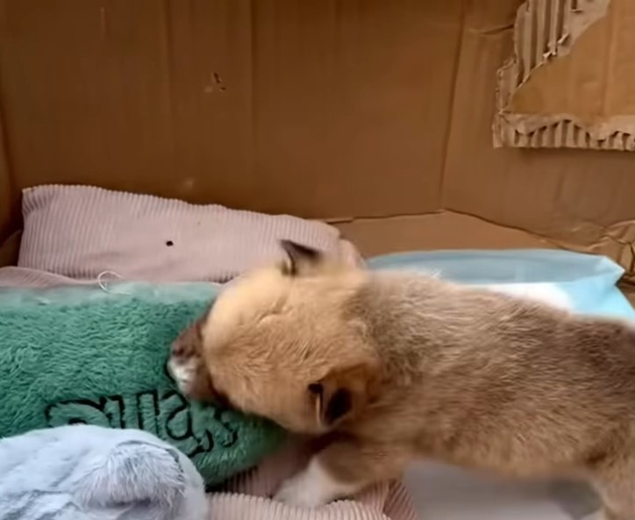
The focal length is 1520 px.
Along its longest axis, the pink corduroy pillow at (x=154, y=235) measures 0.27 m.
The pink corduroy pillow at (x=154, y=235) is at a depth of 1.25 m.
